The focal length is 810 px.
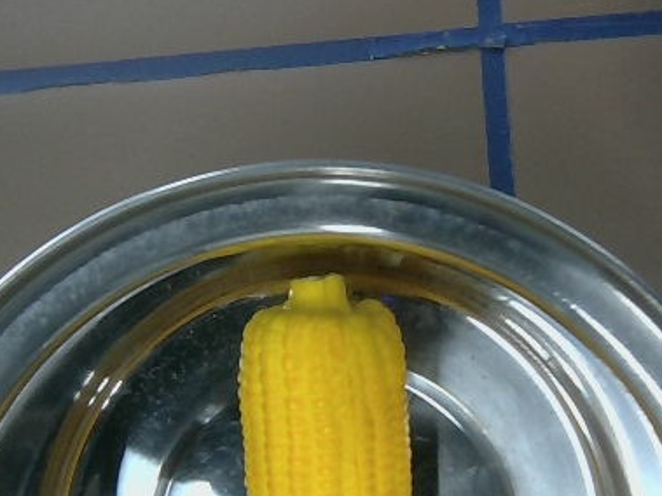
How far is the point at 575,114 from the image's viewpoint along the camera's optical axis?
1.097 feet

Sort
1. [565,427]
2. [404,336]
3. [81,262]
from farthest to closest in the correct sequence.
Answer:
[404,336] > [565,427] > [81,262]

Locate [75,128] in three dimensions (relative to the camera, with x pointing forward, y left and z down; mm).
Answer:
(343, 105, -49)

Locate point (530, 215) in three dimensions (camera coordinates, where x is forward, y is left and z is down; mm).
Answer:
(202, -50, -8)

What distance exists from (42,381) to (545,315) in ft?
0.47

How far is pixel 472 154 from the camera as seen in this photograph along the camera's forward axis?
1.097 ft

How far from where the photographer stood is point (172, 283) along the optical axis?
230mm

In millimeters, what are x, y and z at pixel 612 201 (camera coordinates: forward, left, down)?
(330, -115, -19)

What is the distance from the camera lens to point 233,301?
26.9 centimetres

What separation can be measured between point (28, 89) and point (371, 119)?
14.2 cm

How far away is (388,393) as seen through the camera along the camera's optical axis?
235 mm

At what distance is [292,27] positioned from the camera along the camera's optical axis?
342 mm

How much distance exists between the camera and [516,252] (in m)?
0.20

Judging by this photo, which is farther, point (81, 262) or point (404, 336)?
point (404, 336)

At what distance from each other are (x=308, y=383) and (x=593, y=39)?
201mm

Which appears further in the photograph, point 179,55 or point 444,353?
point 179,55

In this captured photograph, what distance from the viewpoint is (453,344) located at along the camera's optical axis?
0.27 metres

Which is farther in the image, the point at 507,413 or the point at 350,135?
the point at 350,135

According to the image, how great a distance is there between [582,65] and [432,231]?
16.5 centimetres

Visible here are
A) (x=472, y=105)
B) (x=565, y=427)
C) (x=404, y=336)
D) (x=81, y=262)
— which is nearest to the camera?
(x=81, y=262)

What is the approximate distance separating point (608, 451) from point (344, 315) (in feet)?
0.29

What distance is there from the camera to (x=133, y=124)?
1.122 ft
